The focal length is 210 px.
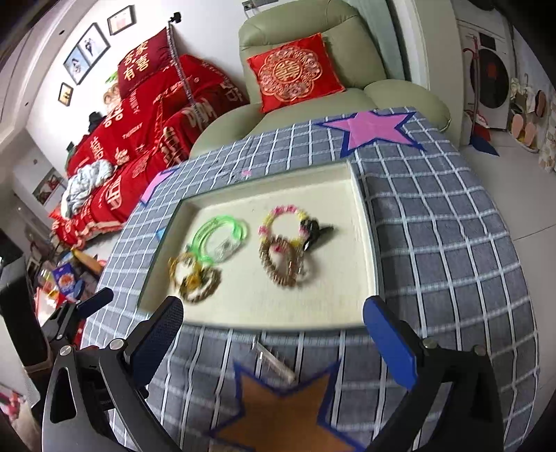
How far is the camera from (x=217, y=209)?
0.35m

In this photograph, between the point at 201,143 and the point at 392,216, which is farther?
the point at 201,143

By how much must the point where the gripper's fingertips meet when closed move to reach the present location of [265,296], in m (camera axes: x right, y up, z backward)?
(-0.009, -0.027, -0.096)

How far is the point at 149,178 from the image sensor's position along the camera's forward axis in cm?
109.1

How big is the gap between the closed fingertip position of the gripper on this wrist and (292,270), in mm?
87

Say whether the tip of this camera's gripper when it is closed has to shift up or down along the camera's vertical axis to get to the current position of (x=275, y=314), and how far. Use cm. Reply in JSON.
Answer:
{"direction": "down", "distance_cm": 4.2}

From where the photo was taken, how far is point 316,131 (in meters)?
0.40

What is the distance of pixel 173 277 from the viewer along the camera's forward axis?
28.9 centimetres

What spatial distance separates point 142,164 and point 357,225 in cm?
133.5

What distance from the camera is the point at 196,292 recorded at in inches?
10.26

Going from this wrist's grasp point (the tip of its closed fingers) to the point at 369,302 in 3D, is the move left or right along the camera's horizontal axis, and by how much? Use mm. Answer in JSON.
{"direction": "right", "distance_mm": 50}

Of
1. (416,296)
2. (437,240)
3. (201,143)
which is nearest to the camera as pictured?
(416,296)

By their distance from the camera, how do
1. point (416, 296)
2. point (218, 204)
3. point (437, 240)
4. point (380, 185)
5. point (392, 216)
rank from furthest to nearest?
point (218, 204) > point (380, 185) > point (392, 216) > point (437, 240) > point (416, 296)

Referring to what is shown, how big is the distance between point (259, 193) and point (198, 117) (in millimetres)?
896

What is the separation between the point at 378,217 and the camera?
0.23 meters

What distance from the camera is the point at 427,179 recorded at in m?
0.24

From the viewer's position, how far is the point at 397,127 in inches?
12.81

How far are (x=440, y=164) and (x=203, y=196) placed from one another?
0.39 metres

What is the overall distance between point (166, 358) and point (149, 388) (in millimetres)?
58

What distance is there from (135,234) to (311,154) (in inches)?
16.56

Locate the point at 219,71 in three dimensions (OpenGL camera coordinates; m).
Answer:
(-0.401, 1.265, -1.234)

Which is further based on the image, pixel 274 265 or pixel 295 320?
pixel 274 265

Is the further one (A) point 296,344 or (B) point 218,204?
(B) point 218,204

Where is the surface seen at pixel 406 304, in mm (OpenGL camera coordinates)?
(126, -63, -166)

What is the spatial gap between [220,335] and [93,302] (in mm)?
155

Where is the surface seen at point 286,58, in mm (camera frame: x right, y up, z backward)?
(67, 847, -748)

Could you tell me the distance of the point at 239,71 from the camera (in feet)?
4.20
